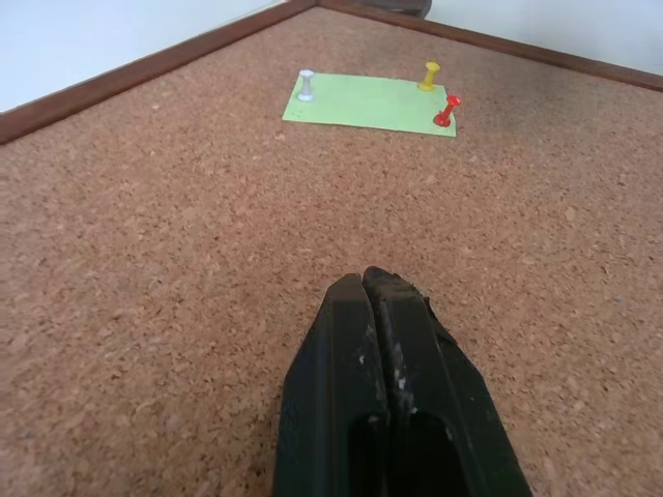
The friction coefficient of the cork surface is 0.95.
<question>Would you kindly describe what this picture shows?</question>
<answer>A black gripper points across a cork board toward a green piece of paper with a white, a yellow and a red pushpin on it.</answer>
<question>I'd like to know how much farther the point at column 287, row 15 is than the point at column 614, row 230 from where the camera is.</question>
<answer>0.126 m</answer>
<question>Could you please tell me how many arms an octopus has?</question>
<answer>Eight arms</answer>
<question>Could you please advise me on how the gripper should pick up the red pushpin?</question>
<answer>Grip its plastic head gently.</answer>
<question>How far is the red pushpin at pixel column 448, row 109 from me, looking through this camera?</question>
<answer>0.176 m</answer>
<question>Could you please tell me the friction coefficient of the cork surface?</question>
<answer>0.95</answer>
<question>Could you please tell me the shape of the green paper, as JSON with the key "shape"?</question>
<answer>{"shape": "rectangle"}</answer>
<question>How far is the yellow pushpin at pixel column 428, row 75 from me, looking through this camera?</question>
<answer>0.199 m</answer>
<question>Which object lies further away from the lens, the point at column 432, row 170 or the point at column 225, row 247?</question>
<answer>the point at column 432, row 170</answer>
